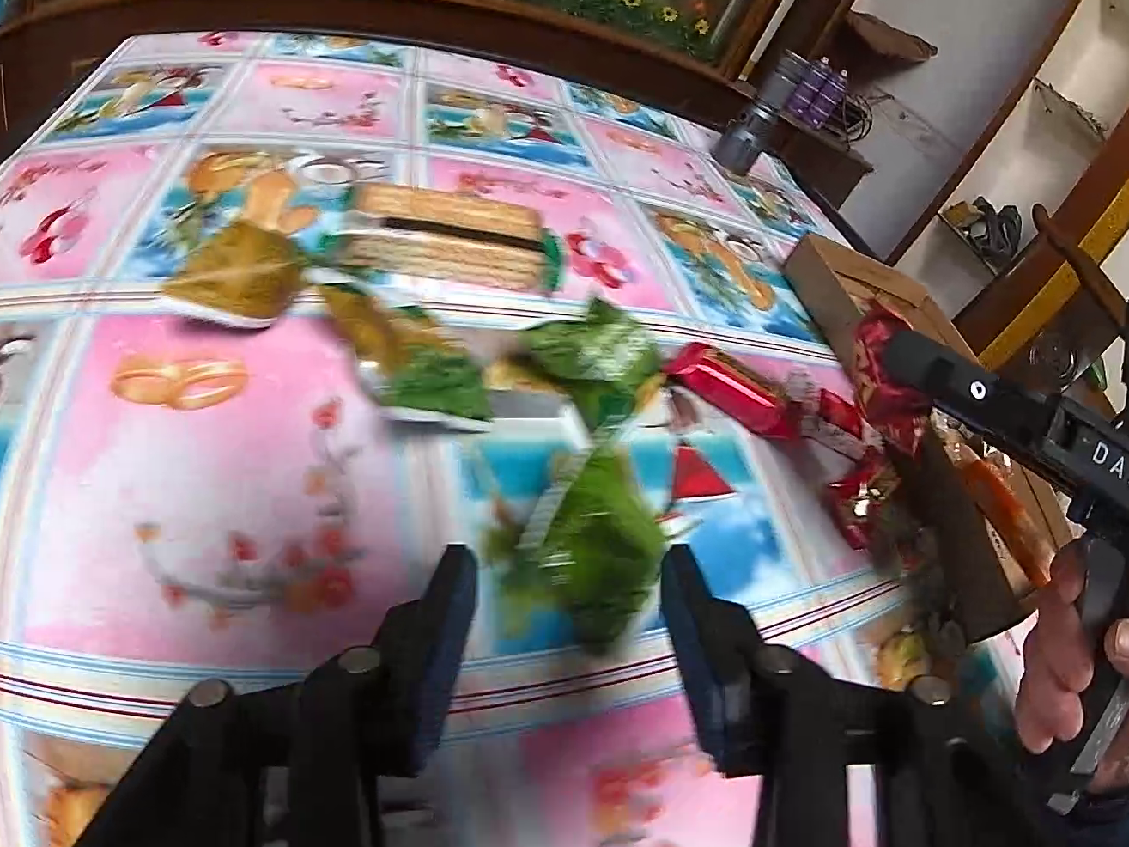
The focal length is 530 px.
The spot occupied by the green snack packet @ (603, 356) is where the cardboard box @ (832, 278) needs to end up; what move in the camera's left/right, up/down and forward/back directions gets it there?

left: 167mm, then down: 74mm, then back: 134mm

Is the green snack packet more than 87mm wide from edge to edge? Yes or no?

no

